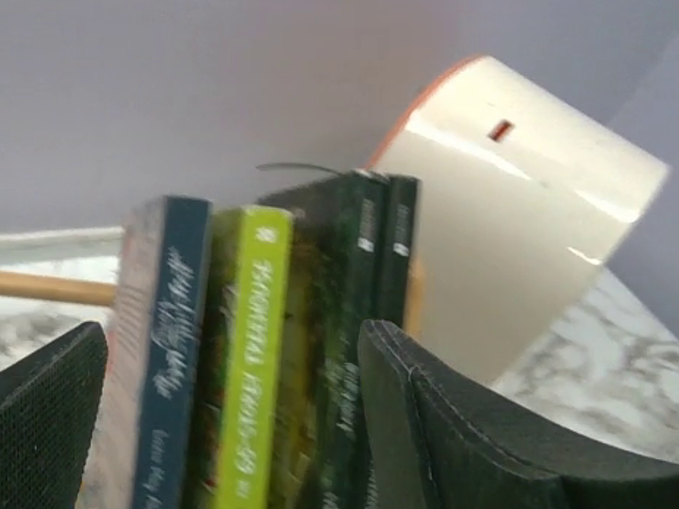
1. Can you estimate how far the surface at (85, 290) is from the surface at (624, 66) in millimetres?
701 millimeters
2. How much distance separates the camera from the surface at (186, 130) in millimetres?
563 millimeters
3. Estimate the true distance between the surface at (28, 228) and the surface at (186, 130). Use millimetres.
173 millimeters
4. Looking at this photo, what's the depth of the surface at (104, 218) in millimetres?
590 millimeters
